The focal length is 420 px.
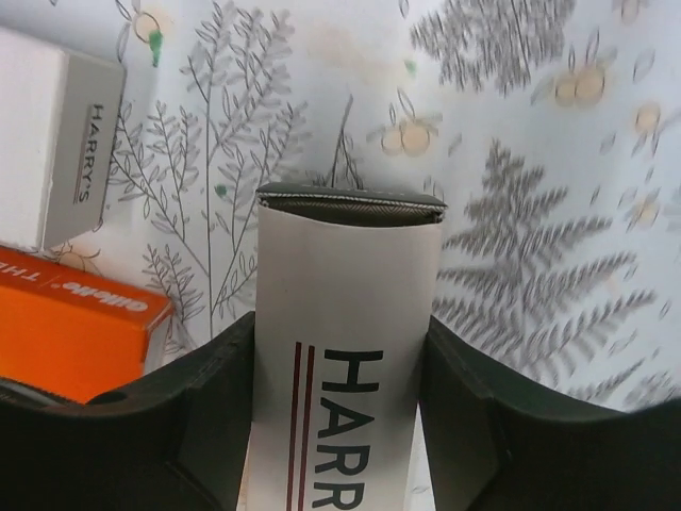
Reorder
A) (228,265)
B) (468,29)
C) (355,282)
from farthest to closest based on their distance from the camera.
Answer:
1. (228,265)
2. (468,29)
3. (355,282)

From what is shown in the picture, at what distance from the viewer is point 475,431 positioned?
6.9 cm

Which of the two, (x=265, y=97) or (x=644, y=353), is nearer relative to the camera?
(x=265, y=97)

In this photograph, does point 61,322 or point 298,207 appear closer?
point 298,207

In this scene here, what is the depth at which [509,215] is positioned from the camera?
0.495 feet

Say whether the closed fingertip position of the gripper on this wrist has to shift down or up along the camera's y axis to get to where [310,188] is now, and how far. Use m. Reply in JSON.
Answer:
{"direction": "up", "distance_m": 0.040}

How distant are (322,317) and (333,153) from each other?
6.3cm

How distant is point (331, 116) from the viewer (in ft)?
0.460

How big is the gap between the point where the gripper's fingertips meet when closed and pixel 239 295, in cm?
3.9

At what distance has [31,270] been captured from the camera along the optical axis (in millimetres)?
144

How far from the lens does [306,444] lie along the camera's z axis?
0.379 ft

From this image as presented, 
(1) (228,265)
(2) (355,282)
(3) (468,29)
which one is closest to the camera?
(2) (355,282)

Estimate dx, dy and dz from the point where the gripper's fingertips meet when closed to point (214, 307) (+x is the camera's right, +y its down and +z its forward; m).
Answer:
(-0.047, -0.001, 0.012)

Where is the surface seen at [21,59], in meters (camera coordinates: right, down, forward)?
(-0.080, -0.050, 0.104)

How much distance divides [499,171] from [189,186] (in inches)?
4.30

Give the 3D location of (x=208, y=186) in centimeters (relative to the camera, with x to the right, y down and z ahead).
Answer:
(-4.7, -2.6, 14.7)

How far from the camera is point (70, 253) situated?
0.154 meters

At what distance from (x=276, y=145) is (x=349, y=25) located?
4.5 centimetres

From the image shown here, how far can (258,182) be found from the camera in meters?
0.147

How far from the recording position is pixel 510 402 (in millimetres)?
64

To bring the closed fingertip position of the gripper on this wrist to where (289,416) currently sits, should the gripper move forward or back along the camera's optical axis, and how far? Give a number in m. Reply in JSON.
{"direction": "back", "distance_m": 0.034}

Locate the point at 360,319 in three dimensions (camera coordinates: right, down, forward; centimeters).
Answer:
(0.5, 1.5, 10.8)

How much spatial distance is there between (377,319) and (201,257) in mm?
79

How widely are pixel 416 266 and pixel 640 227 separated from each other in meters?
0.101

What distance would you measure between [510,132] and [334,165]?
0.061 metres

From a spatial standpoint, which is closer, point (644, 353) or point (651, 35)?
point (651, 35)

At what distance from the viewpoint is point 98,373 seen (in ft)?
0.467
